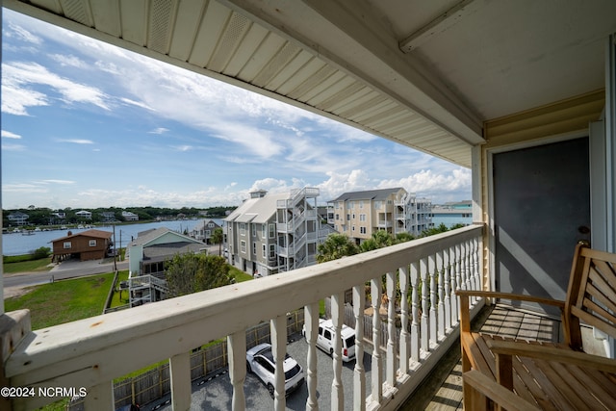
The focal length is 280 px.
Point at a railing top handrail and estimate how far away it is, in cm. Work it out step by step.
Location: (201, 317)
Endpoints: (5, 371), (482, 228)
Size in the image = sqrt((482 - 5)^2 + (371 - 228)^2) = 498 px
True size: about 147.2 cm
Distance from the camera = focal length * true size / size in the image = 280 * 147.2 / 498 = 82.8 cm
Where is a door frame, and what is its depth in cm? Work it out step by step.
Location: (490, 185)
Endpoints: (490, 289), (586, 129)
Size in the image = sqrt((586 - 490)^2 + (289 - 129)^2) = 187 px
True size: about 190.6 cm
Distance from the camera = focal length * true size / size in the image = 280 * 190.6 / 187 = 285.4 cm
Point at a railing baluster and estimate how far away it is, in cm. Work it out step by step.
Location: (376, 341)
Endpoints: (376, 277), (376, 401)
Size in the image = 401 - 277 = 124 px
True size: about 62.7 cm
Distance from the camera = focal length * true size / size in the image = 280 * 62.7 / 124 = 141.6 cm
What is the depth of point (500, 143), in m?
2.835
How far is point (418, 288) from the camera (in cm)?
176.8
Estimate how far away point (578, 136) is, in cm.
242.1
